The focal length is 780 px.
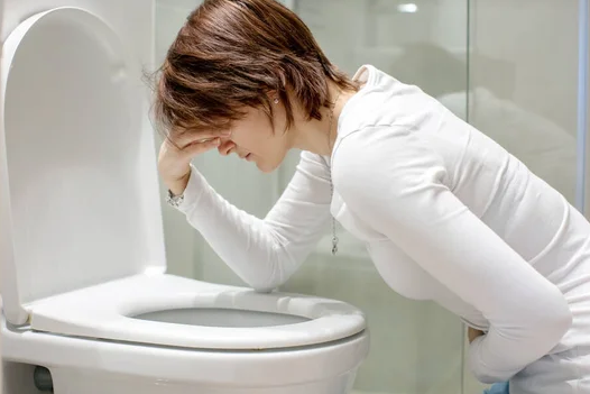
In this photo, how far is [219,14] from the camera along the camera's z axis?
0.93 meters

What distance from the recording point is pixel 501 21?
1450mm

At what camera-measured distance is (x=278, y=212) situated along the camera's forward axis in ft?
3.86

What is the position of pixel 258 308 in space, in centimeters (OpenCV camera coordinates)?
(-5, 16, 111)

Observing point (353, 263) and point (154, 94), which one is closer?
point (154, 94)

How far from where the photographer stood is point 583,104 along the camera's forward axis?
1.42m

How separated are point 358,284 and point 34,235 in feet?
2.25

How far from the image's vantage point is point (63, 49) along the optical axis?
114 centimetres

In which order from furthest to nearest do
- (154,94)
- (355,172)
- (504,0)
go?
(504,0) > (154,94) > (355,172)

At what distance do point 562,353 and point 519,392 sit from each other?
0.08m

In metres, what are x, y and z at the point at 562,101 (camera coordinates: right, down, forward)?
(0.49, -0.17, 1.42)

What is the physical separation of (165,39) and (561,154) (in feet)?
2.48

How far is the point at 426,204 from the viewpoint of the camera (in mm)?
816

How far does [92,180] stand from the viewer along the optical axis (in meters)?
1.21

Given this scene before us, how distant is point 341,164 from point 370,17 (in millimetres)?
726

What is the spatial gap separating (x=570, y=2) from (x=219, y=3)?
0.76 metres

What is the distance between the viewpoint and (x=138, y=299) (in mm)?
1110

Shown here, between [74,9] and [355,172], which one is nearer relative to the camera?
[355,172]

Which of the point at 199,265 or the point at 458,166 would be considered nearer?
the point at 458,166

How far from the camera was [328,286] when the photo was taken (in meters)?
1.57

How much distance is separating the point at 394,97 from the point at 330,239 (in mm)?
668

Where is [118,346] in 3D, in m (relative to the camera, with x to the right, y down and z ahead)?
(-0.21, 0.18, 0.93)

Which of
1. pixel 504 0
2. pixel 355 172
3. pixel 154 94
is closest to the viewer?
pixel 355 172
